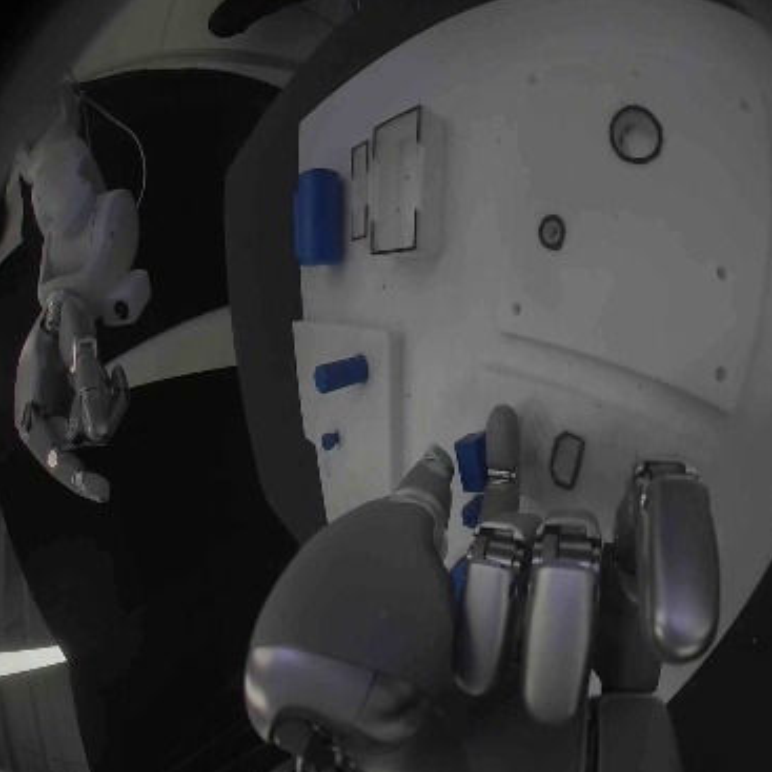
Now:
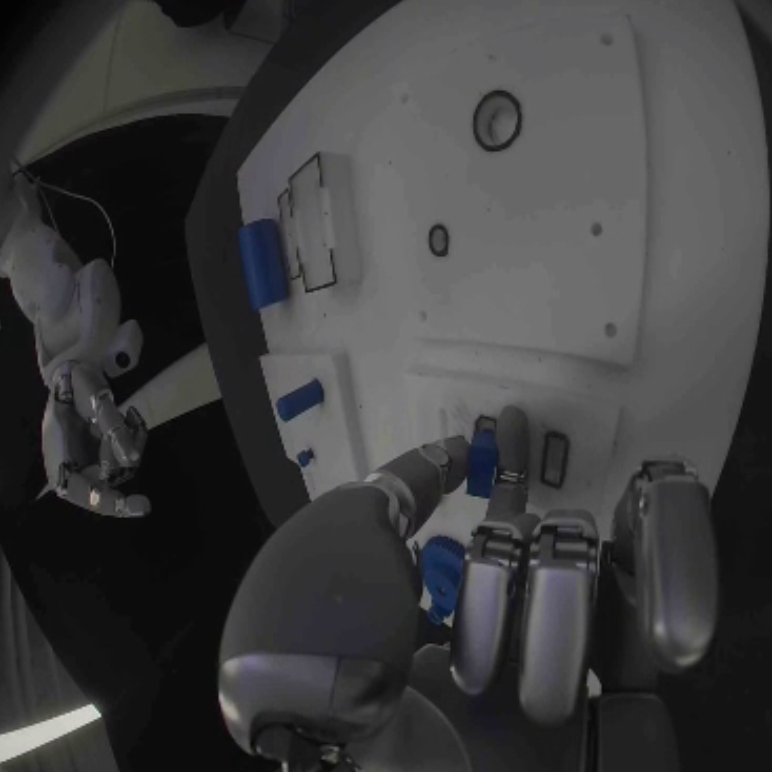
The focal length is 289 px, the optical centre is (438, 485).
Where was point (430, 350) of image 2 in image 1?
[512, 349]
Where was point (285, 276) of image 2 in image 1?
[341, 237]
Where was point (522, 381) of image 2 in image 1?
[616, 405]
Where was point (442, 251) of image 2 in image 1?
[554, 244]
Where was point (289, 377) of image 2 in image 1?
[327, 348]
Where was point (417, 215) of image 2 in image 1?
[530, 199]
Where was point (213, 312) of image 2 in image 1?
[243, 270]
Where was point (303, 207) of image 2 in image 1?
[384, 163]
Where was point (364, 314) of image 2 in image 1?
[436, 294]
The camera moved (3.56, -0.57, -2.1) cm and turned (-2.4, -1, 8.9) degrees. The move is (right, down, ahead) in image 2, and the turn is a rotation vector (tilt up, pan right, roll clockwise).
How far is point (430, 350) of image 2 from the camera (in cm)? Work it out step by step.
Match in image 1: (512, 349)
Lens distortion: too large to triangulate
Depth by eye ≈ 15.7 cm
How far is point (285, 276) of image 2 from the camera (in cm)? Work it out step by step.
Match in image 1: (341, 237)
Lens distortion: too large to triangulate
Depth by eye ≈ 20.3 cm
